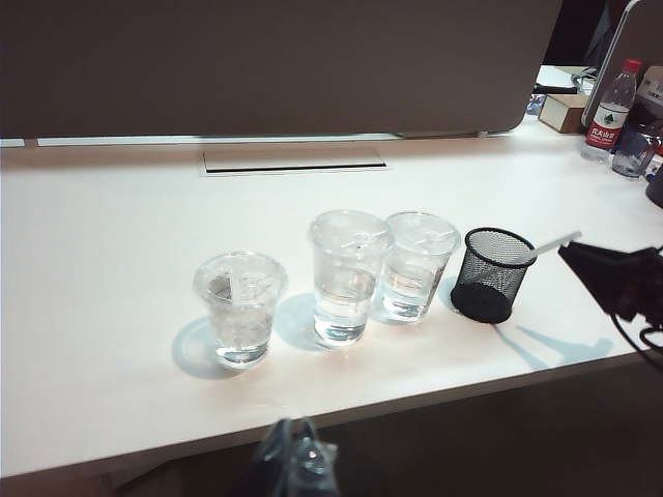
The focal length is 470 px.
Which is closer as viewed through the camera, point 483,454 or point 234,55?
point 234,55

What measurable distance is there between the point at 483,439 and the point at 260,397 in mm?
1004

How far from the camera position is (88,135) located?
93.4cm

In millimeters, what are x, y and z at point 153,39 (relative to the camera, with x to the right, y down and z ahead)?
(-338, -380, 857)

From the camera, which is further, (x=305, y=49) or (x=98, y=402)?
(x=305, y=49)

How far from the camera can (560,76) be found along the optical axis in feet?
5.762

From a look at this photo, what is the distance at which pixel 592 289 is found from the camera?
0.494 meters

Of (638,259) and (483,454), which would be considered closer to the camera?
(638,259)

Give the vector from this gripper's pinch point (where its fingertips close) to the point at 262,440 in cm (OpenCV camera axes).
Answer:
(-7.0, 15.8, 38.8)

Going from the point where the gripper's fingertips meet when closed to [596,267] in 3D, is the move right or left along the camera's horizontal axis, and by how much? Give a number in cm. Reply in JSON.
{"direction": "right", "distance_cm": 27.4}

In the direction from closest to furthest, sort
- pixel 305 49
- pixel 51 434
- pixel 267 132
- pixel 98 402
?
pixel 51 434, pixel 98 402, pixel 305 49, pixel 267 132

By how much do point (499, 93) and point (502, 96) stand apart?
0.048ft

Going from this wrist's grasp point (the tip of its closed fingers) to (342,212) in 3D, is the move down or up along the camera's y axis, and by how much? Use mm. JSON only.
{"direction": "up", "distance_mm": 81}

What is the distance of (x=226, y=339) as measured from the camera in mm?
501

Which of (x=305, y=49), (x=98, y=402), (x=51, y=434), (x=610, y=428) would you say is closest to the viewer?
(x=51, y=434)

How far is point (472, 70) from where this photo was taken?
1.079 m

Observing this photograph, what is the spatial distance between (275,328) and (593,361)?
40.4 centimetres

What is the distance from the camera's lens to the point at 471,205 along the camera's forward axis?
0.908 m

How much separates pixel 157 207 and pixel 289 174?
0.266m

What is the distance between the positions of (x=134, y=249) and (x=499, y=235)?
1.708ft

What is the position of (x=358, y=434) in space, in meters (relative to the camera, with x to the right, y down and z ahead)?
(0.051, 0.503, 1.281)

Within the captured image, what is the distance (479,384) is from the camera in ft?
1.802

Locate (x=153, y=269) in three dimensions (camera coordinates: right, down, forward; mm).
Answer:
(-260, 28, 657)

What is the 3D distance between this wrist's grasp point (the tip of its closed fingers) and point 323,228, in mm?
425

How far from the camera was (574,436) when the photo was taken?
1341mm

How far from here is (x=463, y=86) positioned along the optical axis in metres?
1.099

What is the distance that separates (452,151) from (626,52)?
503mm
